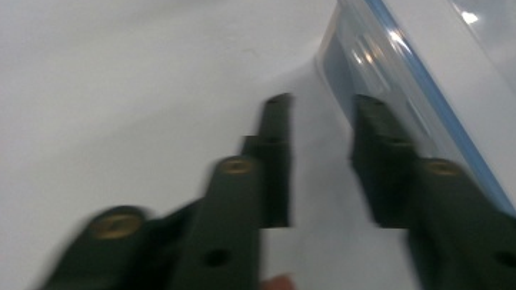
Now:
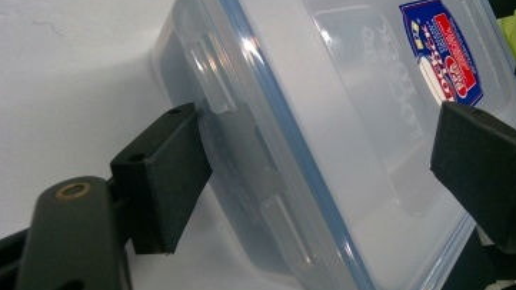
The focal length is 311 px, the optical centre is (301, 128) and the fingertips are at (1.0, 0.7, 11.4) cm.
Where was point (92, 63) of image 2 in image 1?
[277, 72]
